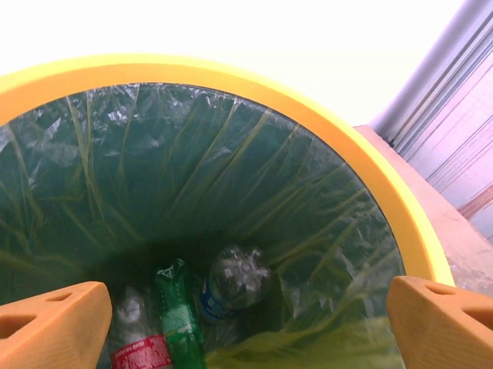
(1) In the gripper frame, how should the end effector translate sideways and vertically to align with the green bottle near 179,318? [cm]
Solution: Move 7.3 cm to the left and 20.7 cm down.
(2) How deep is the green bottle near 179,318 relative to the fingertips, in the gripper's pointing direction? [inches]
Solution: About 6.3 in, forward only.
